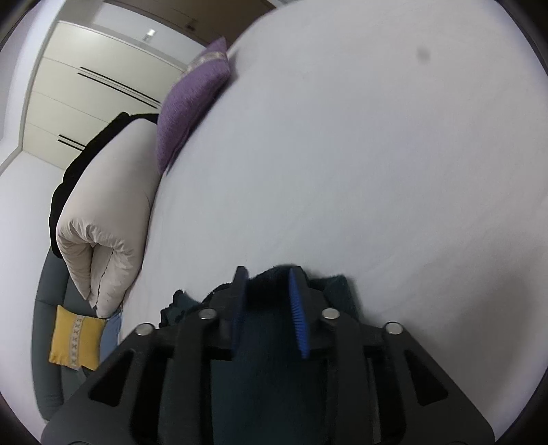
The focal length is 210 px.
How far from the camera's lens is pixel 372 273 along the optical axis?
0.374ft

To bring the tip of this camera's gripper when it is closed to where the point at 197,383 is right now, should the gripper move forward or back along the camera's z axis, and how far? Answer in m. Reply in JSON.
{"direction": "back", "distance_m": 0.082}

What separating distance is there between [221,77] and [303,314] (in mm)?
672

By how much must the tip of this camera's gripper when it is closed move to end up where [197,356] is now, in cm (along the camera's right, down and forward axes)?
(-2.5, 0.8, -7.2)

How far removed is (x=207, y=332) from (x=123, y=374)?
4.0cm

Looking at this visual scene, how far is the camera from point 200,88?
538 mm

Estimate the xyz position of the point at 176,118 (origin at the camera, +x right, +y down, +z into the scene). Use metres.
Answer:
(-0.311, -0.353, 0.598)

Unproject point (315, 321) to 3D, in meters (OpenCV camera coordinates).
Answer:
(0.018, 0.039, 0.078)

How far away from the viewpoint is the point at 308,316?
81 millimetres

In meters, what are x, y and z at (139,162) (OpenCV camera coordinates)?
(-0.548, -0.261, 0.746)

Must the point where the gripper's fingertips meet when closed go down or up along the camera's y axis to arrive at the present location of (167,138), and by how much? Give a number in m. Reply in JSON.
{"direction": "up", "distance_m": 0.335}

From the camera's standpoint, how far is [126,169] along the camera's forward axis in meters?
0.682

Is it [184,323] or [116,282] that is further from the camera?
[116,282]

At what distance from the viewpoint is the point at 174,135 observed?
2.078 ft

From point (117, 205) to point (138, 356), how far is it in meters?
0.708

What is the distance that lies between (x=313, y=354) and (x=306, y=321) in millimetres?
15

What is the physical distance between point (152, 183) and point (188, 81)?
42.4cm

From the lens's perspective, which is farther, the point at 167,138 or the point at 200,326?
the point at 167,138

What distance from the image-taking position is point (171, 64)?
1.777m

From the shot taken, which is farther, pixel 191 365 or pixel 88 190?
pixel 88 190

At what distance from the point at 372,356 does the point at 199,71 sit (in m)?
0.814

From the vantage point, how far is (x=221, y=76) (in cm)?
51.9

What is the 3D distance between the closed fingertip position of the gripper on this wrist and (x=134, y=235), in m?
0.624

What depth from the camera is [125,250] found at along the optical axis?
0.544 meters

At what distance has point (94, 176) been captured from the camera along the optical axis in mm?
591

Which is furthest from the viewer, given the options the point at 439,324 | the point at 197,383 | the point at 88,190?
the point at 88,190

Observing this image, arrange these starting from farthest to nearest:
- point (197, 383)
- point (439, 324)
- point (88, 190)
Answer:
point (88, 190)
point (439, 324)
point (197, 383)
